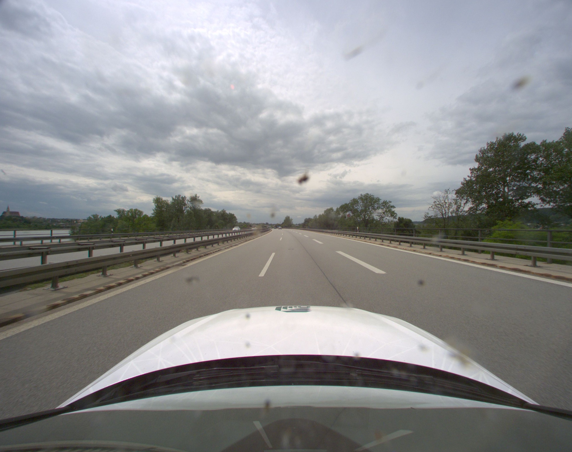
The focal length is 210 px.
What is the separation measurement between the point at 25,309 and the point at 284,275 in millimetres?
5367

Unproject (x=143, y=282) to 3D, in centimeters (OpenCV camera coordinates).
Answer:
(-415, 161, 608)

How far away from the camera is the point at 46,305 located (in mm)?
4158

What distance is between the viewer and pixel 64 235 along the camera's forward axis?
18751 mm

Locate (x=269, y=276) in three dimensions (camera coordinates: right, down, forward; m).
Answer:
(-0.64, 1.57, 6.55)

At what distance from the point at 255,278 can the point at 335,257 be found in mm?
4970

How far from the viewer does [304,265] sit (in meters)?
8.16

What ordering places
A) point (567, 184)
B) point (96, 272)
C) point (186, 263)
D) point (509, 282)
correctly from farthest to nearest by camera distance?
1. point (567, 184)
2. point (186, 263)
3. point (96, 272)
4. point (509, 282)

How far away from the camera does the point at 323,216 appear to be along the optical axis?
251 ft

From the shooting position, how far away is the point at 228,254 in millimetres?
11885

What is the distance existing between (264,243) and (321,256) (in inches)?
394

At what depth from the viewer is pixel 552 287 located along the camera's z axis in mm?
4621

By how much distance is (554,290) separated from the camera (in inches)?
174

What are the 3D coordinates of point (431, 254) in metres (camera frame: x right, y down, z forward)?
(6.62, 1.36, 10.03)

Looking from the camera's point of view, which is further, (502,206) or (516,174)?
(516,174)

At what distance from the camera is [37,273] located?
174 inches

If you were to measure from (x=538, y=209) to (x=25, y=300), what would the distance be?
62.2 metres

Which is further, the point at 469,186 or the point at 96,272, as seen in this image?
the point at 469,186

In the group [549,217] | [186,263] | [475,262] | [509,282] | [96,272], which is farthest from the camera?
[549,217]

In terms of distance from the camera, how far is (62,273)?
17.5 feet

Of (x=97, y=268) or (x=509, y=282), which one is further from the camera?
(x=97, y=268)

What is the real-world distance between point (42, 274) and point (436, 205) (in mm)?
68368

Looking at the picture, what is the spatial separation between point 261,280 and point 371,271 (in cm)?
344
